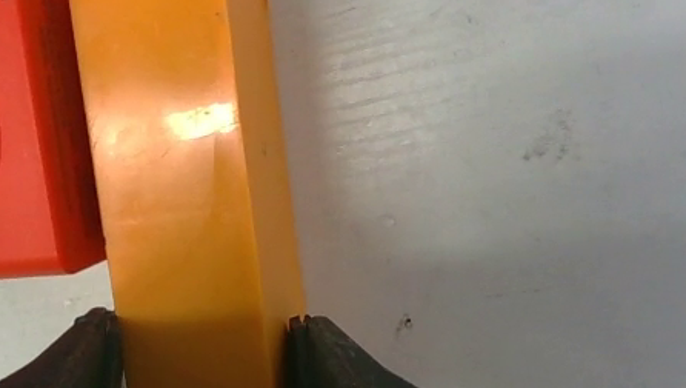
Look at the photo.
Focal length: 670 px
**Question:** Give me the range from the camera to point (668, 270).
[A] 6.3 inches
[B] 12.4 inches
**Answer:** A

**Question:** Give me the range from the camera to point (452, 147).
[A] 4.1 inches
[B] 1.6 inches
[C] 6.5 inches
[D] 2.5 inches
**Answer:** C

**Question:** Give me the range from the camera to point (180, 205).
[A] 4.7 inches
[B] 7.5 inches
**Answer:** A

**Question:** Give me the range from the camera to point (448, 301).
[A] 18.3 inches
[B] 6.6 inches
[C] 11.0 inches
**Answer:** B

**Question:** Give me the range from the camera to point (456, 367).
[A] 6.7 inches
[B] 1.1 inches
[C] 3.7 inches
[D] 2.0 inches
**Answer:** A

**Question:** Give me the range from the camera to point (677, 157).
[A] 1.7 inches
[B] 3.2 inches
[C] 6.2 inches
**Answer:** C

